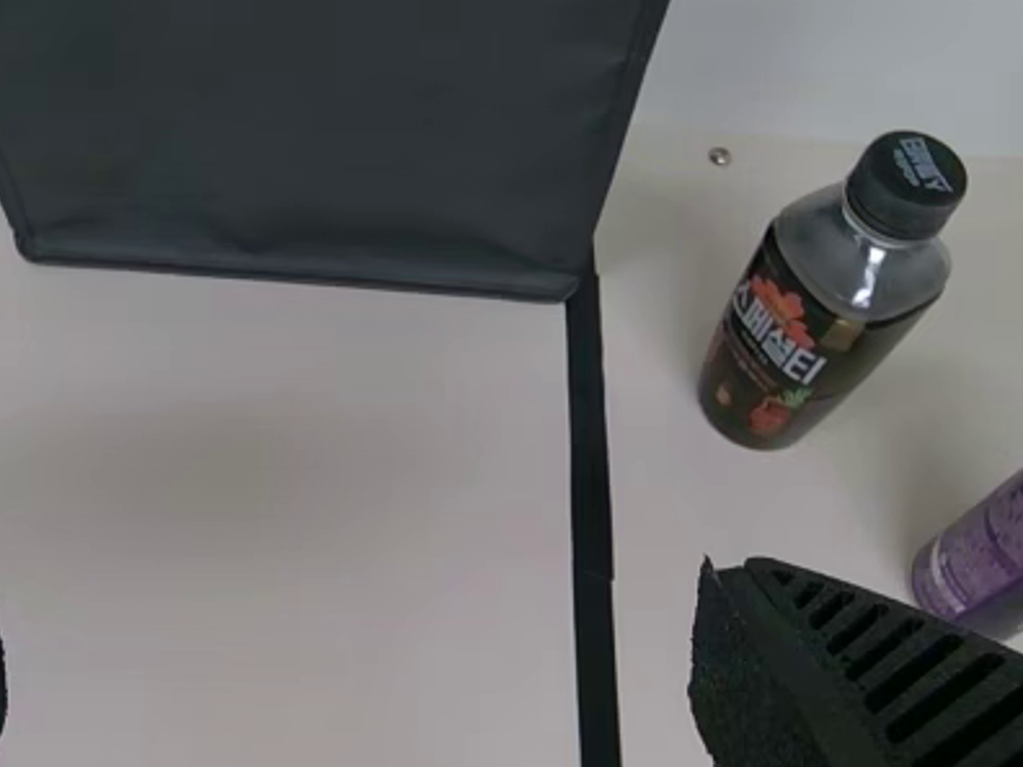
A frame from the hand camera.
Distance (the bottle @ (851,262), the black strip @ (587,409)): 15.0 centimetres
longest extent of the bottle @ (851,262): 16.2 centimetres
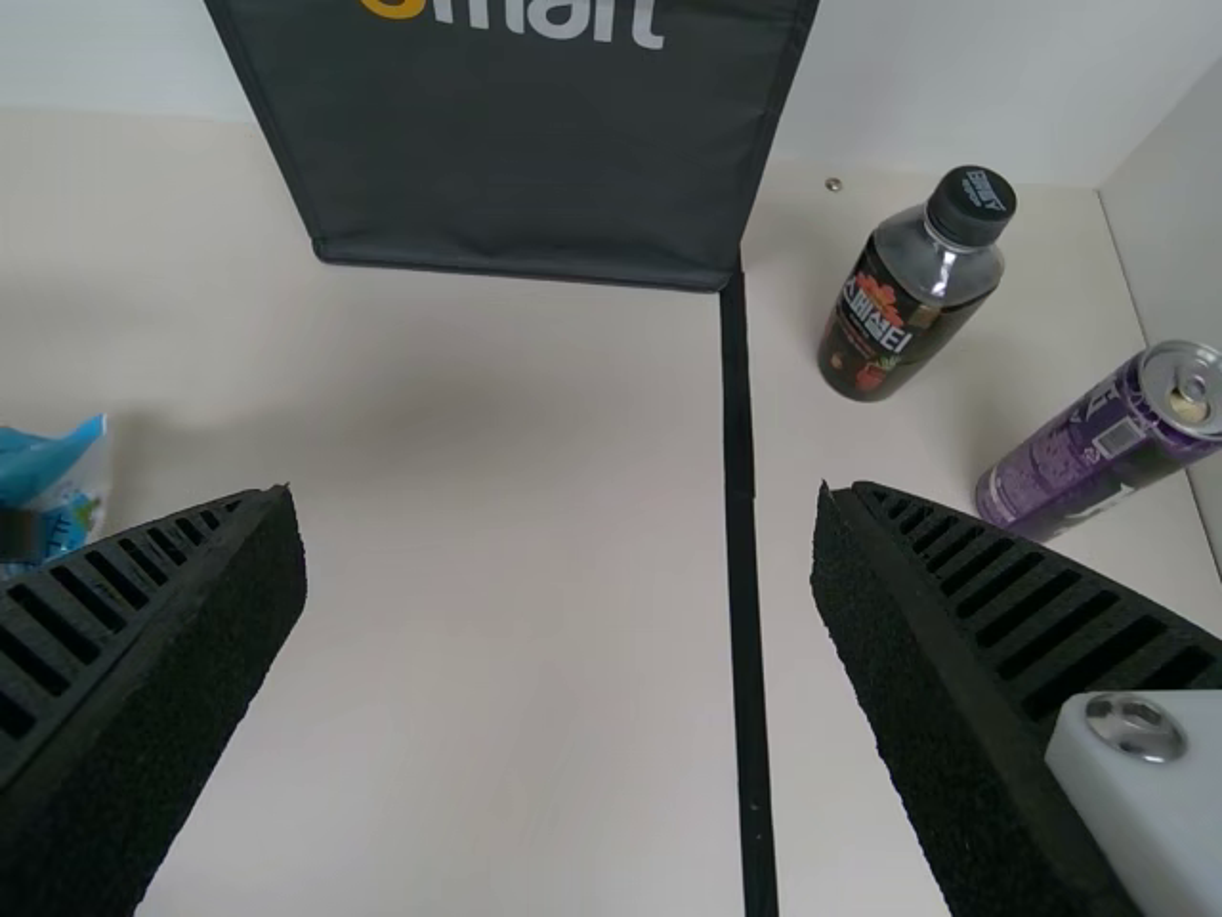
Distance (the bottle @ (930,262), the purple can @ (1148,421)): 13.0 centimetres
